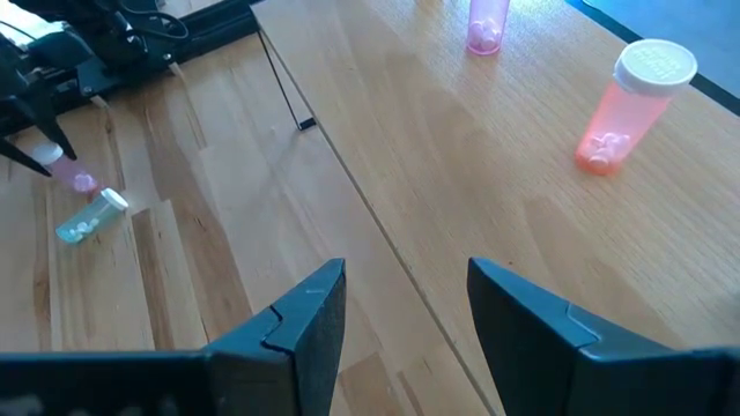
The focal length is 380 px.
Q1. Still short of the pink medicine bottle @ 67,171 after the jaws advance 20 centimetres straight ahead? Answer yes or no.
A1. Yes.

Q2. Is the pink medicine bottle @ 67,171 rightward of where the gripper currently is? Answer yes or no.
A2. No.

